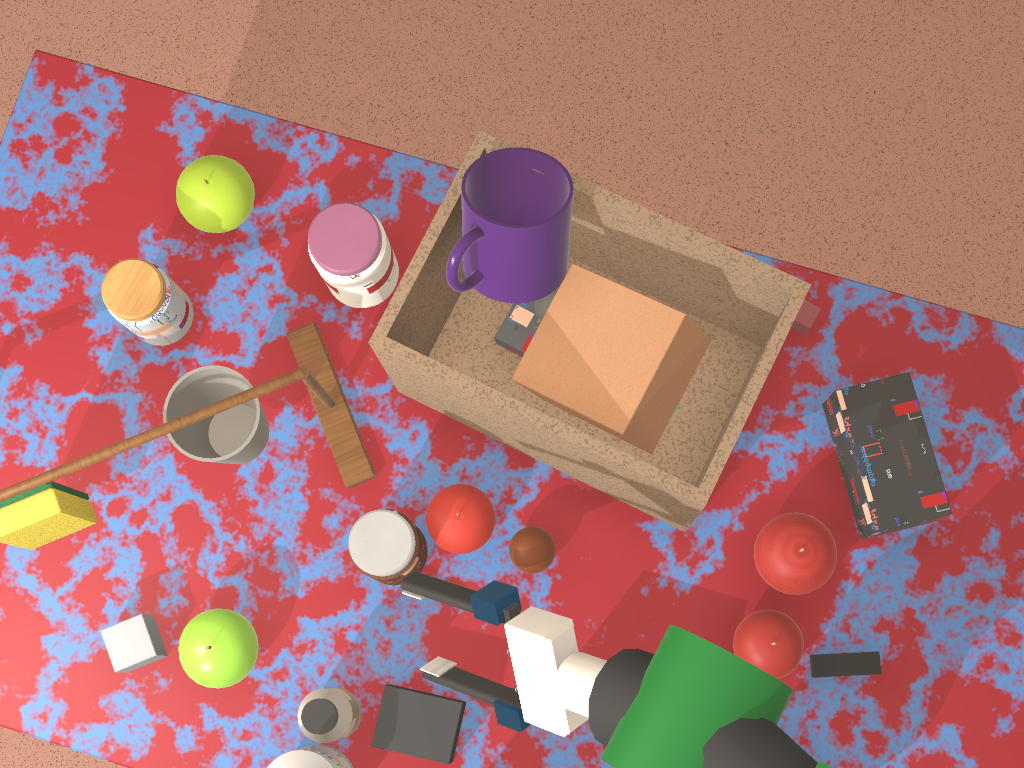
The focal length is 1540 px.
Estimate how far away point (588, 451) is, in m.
1.24
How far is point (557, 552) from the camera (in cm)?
143.0
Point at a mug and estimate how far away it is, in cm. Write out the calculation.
Location: (508, 248)
Edges: (500, 301), (528, 148)
Size in the image = sqrt((528 - 500)^2 + (301 - 148)^2) = 156 px
Real size: about 12.7 cm
Distance from the camera = focal length * real size / size in the image = 1540 * 12.7 / 156 = 125.4 cm
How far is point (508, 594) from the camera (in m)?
1.19
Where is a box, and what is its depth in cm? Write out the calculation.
Location: (886, 456)
Edges: (865, 383), (907, 528)
Size in the image = sqrt((907 - 865)^2 + (528 - 383)^2) = 151 px
Real size: about 13.3 cm
Distance from the camera = focal length * real size / size in the image = 1540 * 13.3 / 151 = 135.6 cm
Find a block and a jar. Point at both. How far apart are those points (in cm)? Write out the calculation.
Block: at (845, 664), depth: about 138.9 cm
Jar: at (147, 301), depth: about 137.6 cm
Gap across the image: about 70.5 cm
Depth gap = 138.9 - 137.6 = 1.3 cm
Straight-line distance = sqrt(gap across the image^2 + depth gap^2) = sqrt(70.5^2 + 1.3^2) = 70.5 cm
